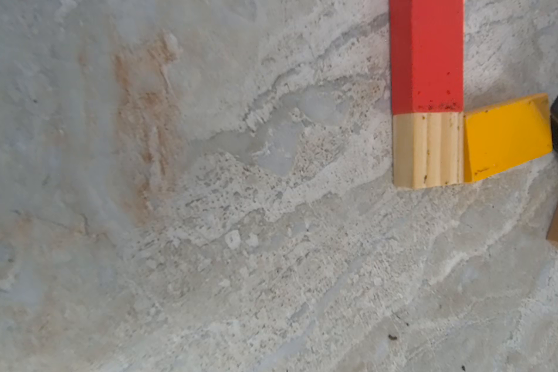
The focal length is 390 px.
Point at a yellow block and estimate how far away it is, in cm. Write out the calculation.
Pixel: (509, 128)
Endpoints: (497, 104), (513, 167)
Apparent size = √((513 − 497)² + (167 − 104)²) = 65 px
Physical size ≈ 3.0 cm
Depth = focal length × physical size / apparent size = 390 × 3.0 / 65 = 18.0 cm
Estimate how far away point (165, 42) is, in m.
0.128
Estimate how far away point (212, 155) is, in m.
0.138
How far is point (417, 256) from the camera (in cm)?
18.6
